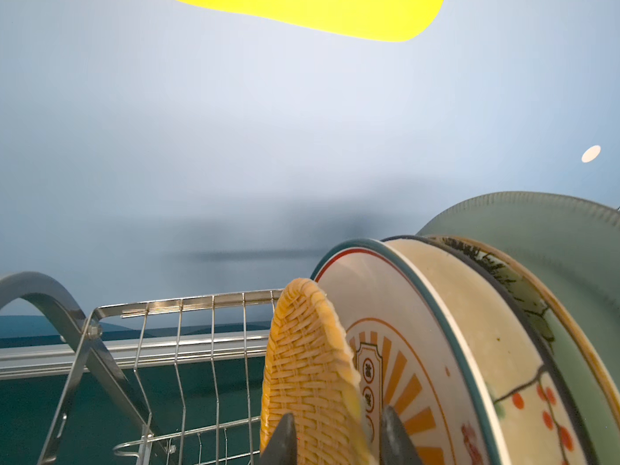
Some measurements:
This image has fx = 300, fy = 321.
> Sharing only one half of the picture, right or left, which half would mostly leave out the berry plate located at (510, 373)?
left
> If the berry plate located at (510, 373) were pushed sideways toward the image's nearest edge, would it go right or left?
right
